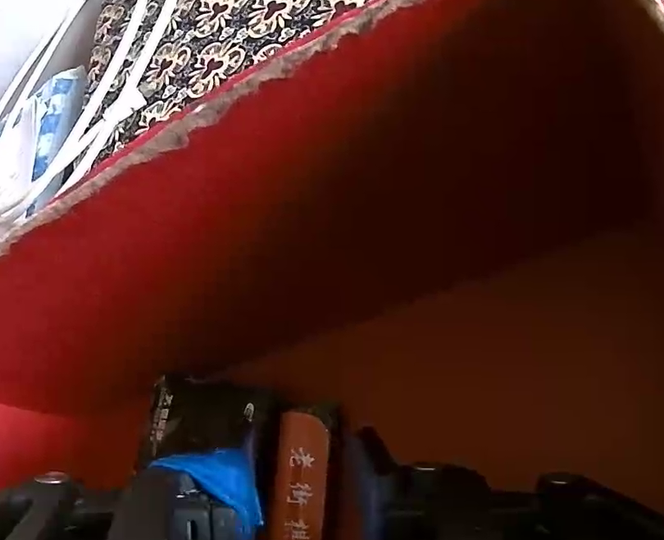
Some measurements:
### At what distance from the camera does the orange box located at 302,523 appear, in mm? Just the number.
199

### Estimate the real-world distance between the spot at 648,141 and the orange box located at 302,523. (Unit: mm) Just the number.
162

### Find the distance between the spot at 647,529 and the camera. (Unit: mm) Just the number.
69

### Which one is deeper in the image, the spot at 261,16 or the spot at 648,141?
spot at 261,16

### Work out how far the spot at 261,16 is from the spot at 493,322. (Unit: mm) Just the number.
233

### 400 mm — is the spot at 493,322 closer than that to the camera? True or false?
true

